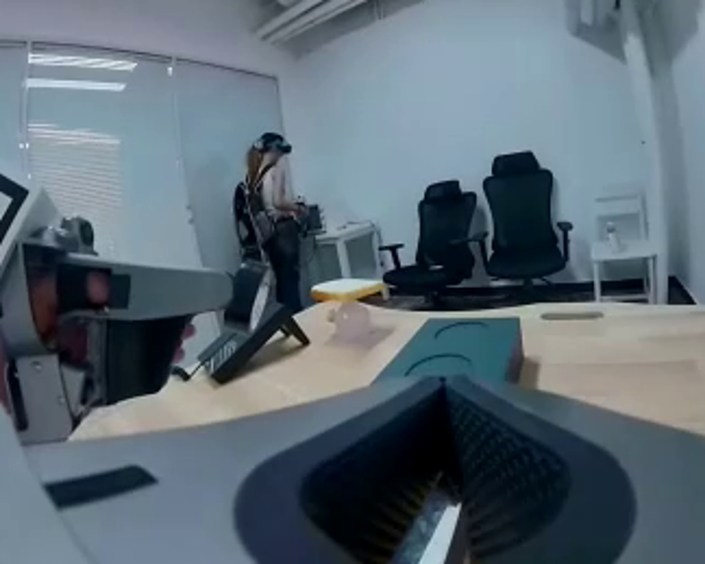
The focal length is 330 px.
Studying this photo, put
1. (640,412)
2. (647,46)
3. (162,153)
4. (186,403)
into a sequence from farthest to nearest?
(162,153) > (647,46) > (186,403) > (640,412)

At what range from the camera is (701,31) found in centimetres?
57.4

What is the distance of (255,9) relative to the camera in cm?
269.5

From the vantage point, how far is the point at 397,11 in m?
2.30

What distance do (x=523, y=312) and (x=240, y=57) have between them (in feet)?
10.98

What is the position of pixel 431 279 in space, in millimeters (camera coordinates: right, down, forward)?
(519, -6, 2152)

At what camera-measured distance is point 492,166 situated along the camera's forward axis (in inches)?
85.03

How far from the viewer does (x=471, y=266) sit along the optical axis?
2179 mm

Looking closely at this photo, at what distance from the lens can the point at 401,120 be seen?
257.5cm

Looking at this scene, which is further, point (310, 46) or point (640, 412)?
point (310, 46)

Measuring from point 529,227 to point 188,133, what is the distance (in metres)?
2.82

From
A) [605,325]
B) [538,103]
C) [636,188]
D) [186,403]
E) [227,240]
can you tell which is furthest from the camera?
[227,240]

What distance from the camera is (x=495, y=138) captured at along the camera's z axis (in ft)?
7.08

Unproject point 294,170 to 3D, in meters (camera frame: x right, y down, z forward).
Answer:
(-0.649, -1.156, 3.453)

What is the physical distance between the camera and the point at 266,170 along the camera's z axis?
2.51 meters

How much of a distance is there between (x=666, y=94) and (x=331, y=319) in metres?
2.25

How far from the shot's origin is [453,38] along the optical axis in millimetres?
2083

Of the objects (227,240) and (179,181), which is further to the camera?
(227,240)

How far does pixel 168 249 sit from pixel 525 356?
2747 mm

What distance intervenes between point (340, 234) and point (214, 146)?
4.455ft

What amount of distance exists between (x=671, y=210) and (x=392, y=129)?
2.32 m

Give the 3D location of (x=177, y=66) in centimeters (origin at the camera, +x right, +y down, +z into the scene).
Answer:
(-156.0, -166.5, 234.5)

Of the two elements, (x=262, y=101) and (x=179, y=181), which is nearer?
(x=179, y=181)
